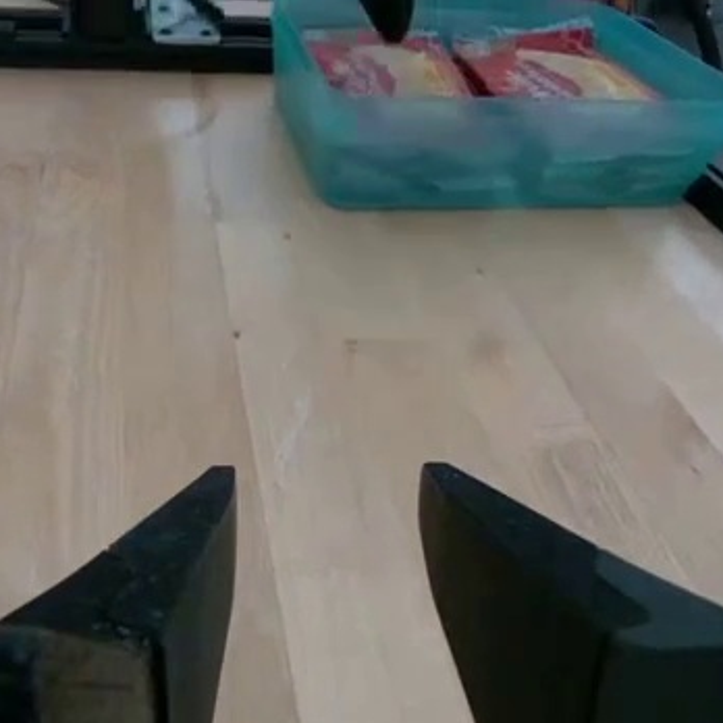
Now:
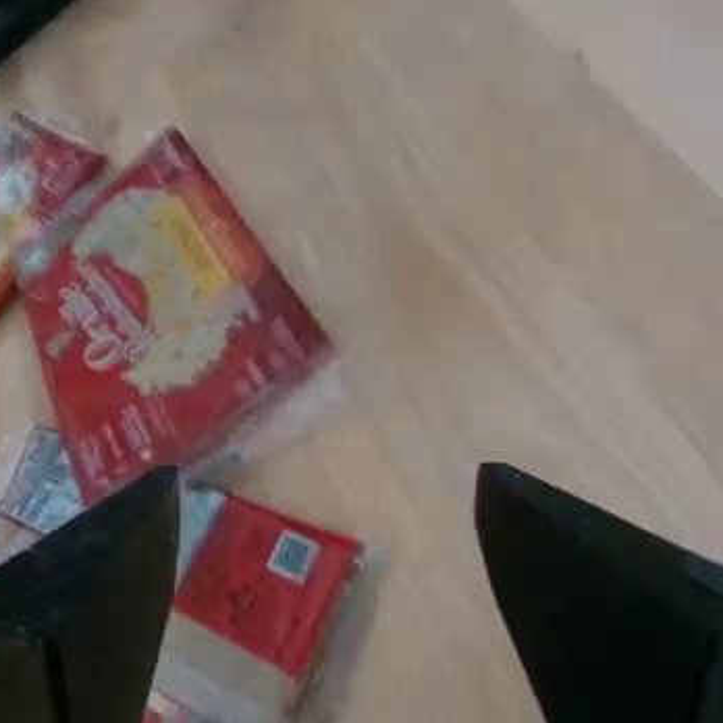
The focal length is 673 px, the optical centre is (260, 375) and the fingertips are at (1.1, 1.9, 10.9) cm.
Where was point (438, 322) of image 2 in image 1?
[12, 464]
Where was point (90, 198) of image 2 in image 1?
out of view
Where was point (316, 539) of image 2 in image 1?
out of view
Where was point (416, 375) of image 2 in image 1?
out of view
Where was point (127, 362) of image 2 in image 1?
out of view
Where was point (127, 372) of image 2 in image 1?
out of view
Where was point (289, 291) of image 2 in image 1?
out of view
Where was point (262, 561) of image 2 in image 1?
out of view
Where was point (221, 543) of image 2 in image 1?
out of view
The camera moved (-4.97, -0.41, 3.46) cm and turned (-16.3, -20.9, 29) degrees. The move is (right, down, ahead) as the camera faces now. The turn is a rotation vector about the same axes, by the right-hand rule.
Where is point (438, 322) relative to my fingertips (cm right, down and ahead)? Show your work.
Same point in image 1: (12, 464)
Lens distortion: small
Without the rotation = (12, 464) rotated by (16.3, 20.9, -29) degrees = (283, 320)
Shift in x = 283 − 438 = -155 px
Pixels from centre = 283 − 260 = 23 px
Depth = (focal length × move right − pixels from centre × move ahead) ÷ shift = (673 × (-4.97) − 23 × 3.46) ÷ (-155) = (-3344.81 − 79.58) ÷ (-155) = -3424.39 ÷ (-155) = 22.1 cm
Right of the camera = (x − centre x) × depth ÷ focal length = (438 − 260) × 22.1 ÷ 673 = 5.8 cm
Down from the camera = (y − centre y) × depth ÷ focal length = (322 − 375) × 22.1 ÷ 673 = -1.7 cm
Offset = (right, down, depth) − fingertips = (5.8, -1.7, 22.1) − (1.1, 1.9, 10.9) = (4.7, -3.6, 11.2) cm
Between the fingers? no
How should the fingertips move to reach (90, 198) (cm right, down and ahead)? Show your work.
Same point in image 1: out of view, so can't triangulate
Estimated depth ≈ 32.8 cm
Right of the camera = (x − centre x) × depth ÷ focal length = (90 − 260) × 32.8 ÷ 673 = -8.3 cm
Down from the camera = (y − centre y) × depth ÷ focal length = (198 − 375) × 32.8 ÷ 673 = -8.6 cm
Offset = (right, down, depth) − fingertips = (-8.3, -8.6, 32.8) − (1.1, 1.9, 10.9) = (-9.4, -10.5, 21.9) cm
Between the fingers? no
